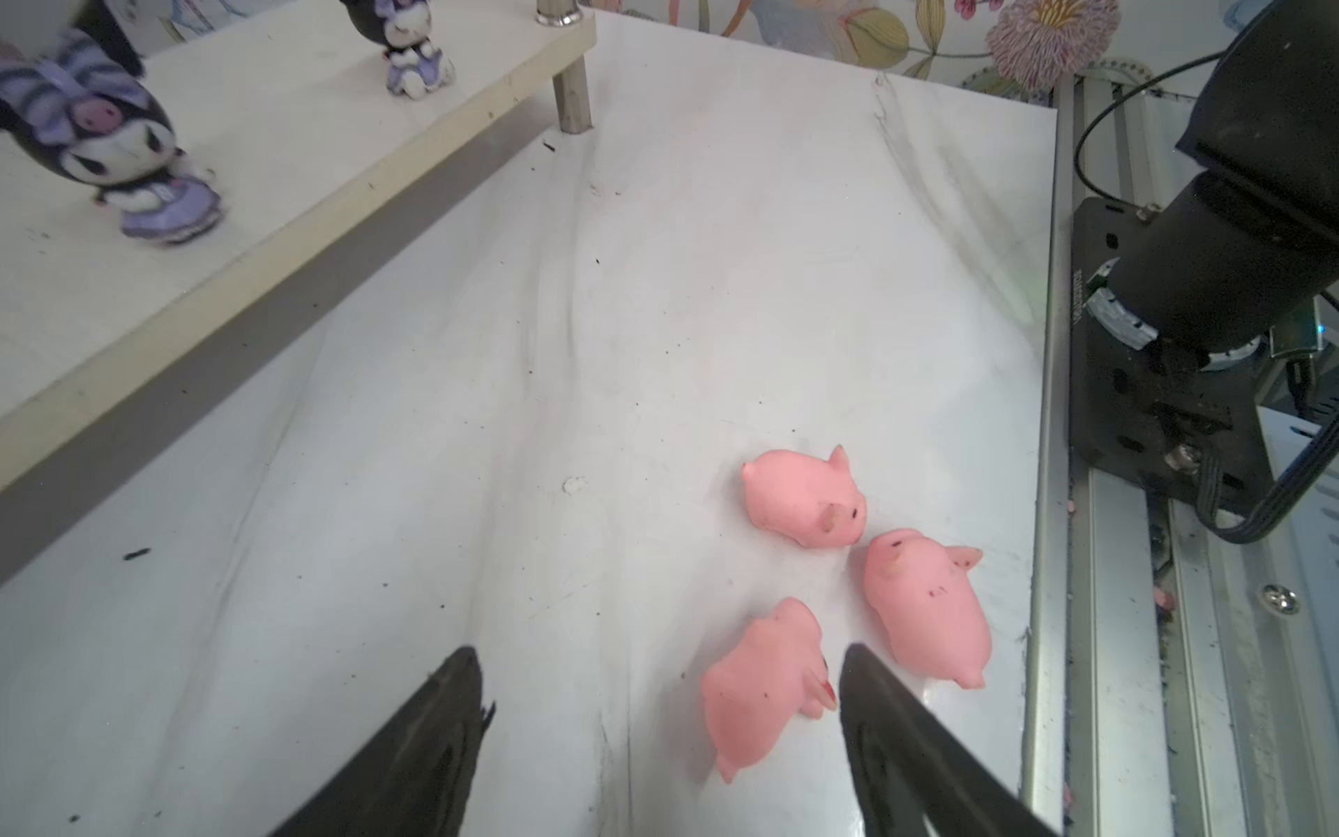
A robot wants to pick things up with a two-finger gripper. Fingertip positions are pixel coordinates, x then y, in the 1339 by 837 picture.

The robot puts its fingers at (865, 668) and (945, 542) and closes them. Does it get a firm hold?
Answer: Yes

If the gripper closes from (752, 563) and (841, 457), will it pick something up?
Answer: Yes

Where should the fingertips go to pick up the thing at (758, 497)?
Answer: [[821, 595], [891, 504]]

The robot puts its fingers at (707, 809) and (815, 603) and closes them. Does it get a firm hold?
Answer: Yes

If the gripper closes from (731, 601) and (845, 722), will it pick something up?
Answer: Yes

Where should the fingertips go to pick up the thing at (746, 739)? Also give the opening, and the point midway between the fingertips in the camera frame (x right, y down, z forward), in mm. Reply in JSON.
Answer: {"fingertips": [[711, 616], [814, 770]], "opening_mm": 50, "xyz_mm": [31, 85, 152]}

